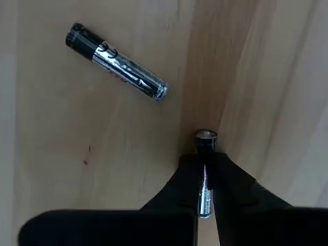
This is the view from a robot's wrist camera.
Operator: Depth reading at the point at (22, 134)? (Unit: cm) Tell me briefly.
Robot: Somewhere near 10.1 centimeters.
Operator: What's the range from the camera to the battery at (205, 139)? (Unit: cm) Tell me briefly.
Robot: Approximately 9.4 centimeters.
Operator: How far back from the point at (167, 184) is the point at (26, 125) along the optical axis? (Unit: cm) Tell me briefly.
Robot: About 2.5 centimeters.
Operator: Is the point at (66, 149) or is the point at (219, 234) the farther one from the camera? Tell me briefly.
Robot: I think the point at (66, 149).
